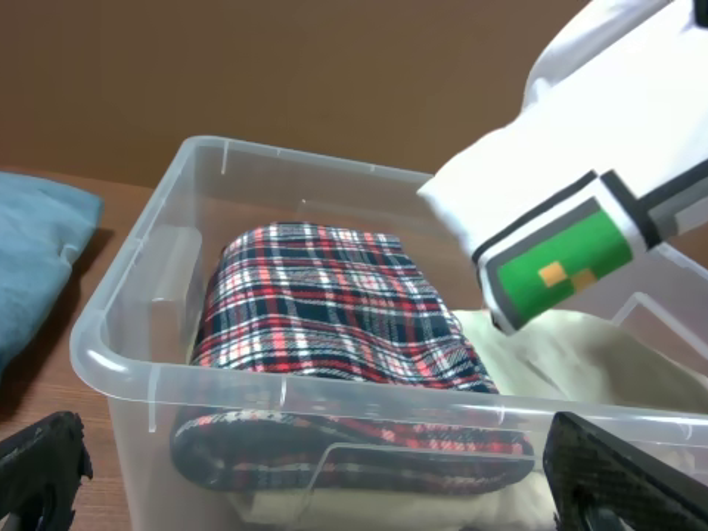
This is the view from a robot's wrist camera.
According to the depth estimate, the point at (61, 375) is 30.2 centimeters from the camera.
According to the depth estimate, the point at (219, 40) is 50.5 centimeters from the camera.
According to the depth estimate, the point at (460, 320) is 38.3 centimeters from the camera.
